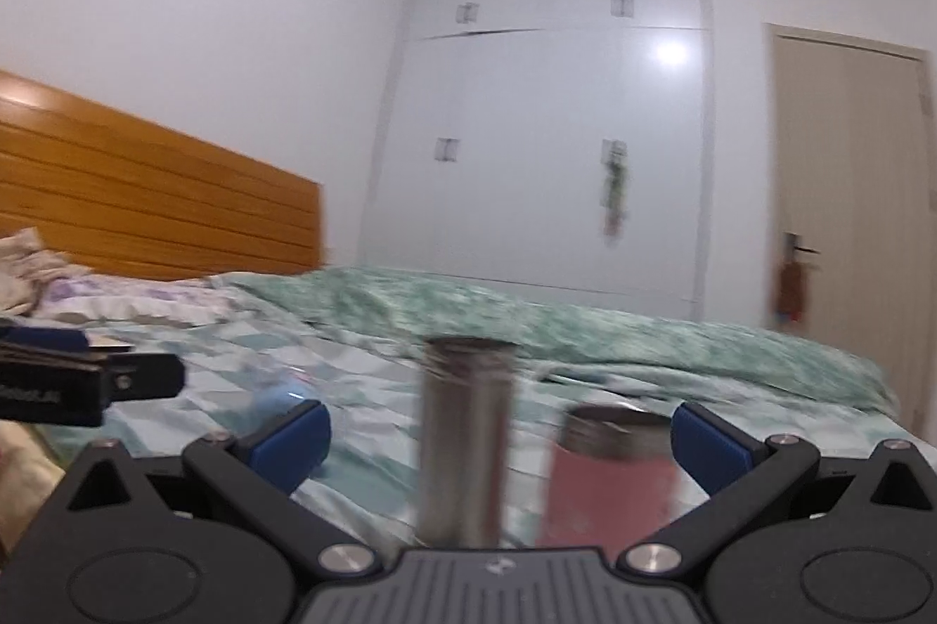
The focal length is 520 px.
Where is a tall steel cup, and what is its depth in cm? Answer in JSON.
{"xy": [465, 436], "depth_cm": 30.2}
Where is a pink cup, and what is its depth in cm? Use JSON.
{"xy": [609, 478], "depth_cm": 27.1}
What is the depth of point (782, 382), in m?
0.981
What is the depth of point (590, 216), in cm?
238.7
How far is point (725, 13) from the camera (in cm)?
222.8
